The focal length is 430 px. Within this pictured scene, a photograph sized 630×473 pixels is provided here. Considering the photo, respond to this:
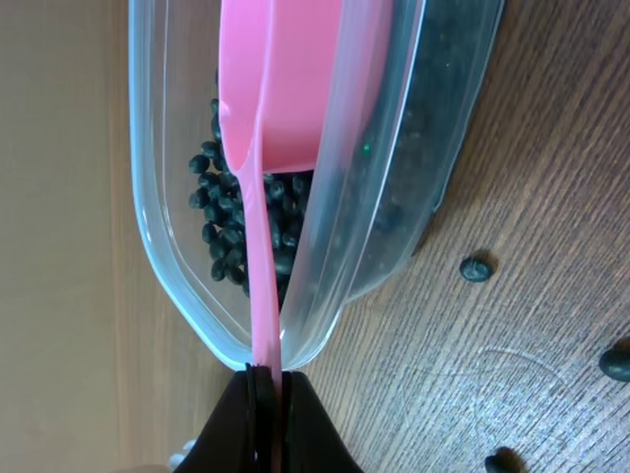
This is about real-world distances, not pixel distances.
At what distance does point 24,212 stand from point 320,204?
0.445 m

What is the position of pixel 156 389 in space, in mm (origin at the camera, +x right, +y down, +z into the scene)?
(-174, 168, 451)

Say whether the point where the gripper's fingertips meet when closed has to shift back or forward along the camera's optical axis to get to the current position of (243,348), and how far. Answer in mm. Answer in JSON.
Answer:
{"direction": "forward", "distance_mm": 40}

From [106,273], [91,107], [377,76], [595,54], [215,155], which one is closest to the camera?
[377,76]

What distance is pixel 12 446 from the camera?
52.6cm

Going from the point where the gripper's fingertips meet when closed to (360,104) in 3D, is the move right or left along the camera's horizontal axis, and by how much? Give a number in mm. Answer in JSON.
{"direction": "right", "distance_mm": 18}

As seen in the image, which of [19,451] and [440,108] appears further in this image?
[19,451]

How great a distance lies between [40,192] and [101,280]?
0.449 feet

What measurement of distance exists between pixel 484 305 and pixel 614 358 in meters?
0.038

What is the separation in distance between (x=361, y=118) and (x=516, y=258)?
8.3 centimetres

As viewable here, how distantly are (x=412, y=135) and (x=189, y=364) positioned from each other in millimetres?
310

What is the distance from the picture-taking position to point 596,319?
0.411ft

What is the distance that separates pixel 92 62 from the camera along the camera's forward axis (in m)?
0.398

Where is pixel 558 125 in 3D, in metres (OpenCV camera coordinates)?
(0.067, -0.031, 0.124)

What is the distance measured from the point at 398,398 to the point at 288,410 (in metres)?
0.126

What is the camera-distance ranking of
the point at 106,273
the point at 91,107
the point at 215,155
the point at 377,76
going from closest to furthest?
the point at 377,76
the point at 215,155
the point at 91,107
the point at 106,273

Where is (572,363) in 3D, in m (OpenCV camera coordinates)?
(0.075, 0.037, 0.132)

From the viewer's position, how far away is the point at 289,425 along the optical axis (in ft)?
0.222

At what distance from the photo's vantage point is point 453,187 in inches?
5.92

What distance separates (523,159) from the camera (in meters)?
0.133

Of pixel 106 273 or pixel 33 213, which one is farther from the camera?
pixel 106 273

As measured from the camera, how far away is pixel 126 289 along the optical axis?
475mm

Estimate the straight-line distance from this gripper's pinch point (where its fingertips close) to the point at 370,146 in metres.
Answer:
0.057

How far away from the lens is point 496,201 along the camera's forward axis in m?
0.141

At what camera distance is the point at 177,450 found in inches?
16.87

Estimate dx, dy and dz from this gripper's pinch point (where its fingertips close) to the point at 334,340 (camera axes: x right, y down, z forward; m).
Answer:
(0.019, 0.017, 0.117)

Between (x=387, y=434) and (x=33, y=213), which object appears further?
(x=33, y=213)
